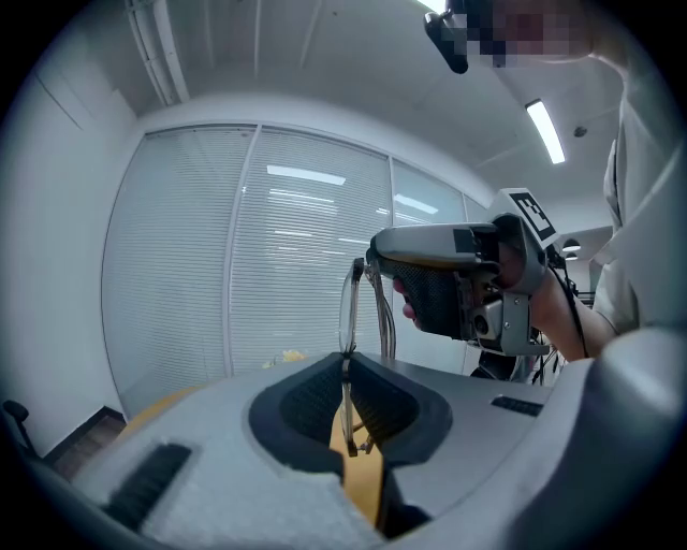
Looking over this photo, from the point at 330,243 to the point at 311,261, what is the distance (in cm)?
16.8

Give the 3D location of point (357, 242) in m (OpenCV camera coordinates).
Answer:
(0.094, -0.220, 1.091)

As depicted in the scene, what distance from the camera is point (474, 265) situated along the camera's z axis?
0.347 ft

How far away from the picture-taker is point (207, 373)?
0.731m

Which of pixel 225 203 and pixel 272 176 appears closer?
pixel 225 203

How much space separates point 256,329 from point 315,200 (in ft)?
2.902

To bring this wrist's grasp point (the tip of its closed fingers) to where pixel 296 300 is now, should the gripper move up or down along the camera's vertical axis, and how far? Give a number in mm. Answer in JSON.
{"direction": "down", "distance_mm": 102}

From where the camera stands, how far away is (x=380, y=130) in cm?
120.1

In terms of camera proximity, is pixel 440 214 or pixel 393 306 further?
pixel 440 214

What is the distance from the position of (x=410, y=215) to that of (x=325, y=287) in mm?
925

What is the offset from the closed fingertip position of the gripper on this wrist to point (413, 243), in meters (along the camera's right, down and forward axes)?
(0.044, -0.077, 0.005)

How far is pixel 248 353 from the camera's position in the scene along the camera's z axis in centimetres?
83.1

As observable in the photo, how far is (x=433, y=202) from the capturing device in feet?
4.526

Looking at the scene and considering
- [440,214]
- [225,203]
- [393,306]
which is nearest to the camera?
[225,203]

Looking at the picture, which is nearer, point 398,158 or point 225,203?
point 225,203

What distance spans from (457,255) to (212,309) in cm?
110.1

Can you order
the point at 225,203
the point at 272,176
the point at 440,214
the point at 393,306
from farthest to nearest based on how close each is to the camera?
the point at 440,214
the point at 393,306
the point at 272,176
the point at 225,203

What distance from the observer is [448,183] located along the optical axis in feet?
4.802

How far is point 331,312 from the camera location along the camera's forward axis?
3.302ft

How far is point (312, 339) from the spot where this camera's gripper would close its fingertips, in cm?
94.7

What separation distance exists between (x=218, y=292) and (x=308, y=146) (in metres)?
1.159

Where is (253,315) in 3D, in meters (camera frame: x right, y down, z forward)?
(-0.525, 0.239, 0.857)

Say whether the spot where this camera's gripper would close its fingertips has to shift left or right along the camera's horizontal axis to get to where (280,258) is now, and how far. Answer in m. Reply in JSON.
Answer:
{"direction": "left", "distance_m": 0.384}

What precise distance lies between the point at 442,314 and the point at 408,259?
67 mm

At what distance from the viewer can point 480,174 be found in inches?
70.31

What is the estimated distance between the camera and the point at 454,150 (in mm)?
1590

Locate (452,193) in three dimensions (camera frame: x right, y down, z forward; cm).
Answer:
(121.2, -90.3, 151.0)
